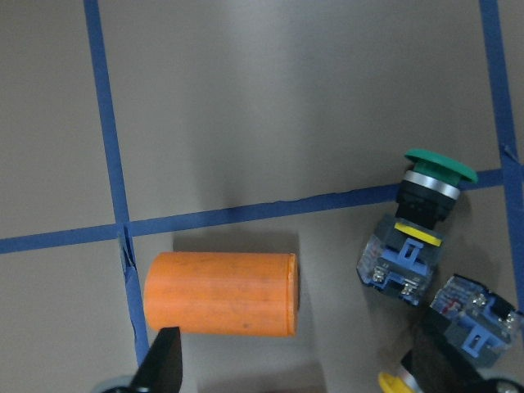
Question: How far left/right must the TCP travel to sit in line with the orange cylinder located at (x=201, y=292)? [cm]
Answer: 4.6 centimeters left

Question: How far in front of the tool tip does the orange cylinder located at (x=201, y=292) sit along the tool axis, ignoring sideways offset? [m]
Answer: 0.042 meters

